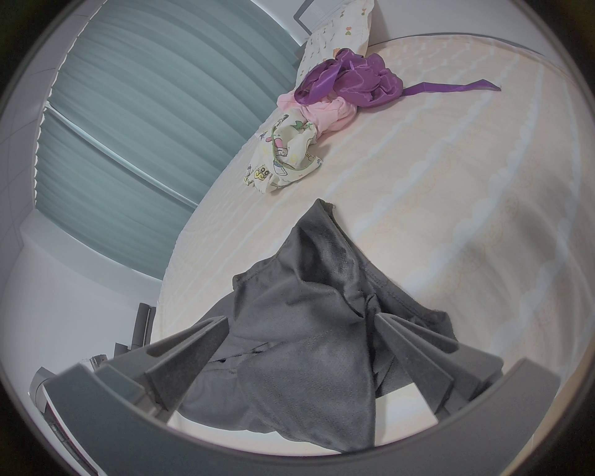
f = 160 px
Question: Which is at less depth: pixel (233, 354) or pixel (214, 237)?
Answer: pixel (233, 354)

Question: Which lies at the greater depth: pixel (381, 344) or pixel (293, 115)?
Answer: pixel (293, 115)

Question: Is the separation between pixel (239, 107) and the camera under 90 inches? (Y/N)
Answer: Y

